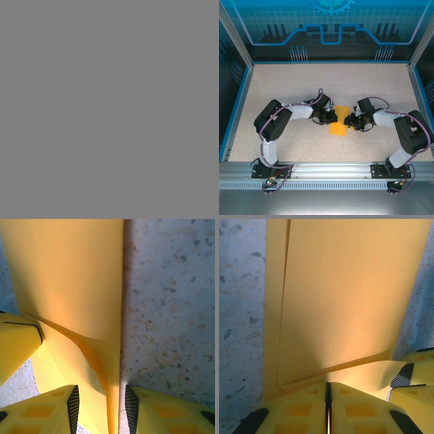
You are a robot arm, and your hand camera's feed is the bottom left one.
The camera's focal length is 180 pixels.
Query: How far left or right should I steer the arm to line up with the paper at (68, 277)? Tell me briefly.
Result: It's 0.7 in to the left.
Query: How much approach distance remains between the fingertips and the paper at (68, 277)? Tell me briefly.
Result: About 0.8 in, forward only.
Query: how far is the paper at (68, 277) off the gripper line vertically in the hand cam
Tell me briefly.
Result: Estimate: 2.2 in up.
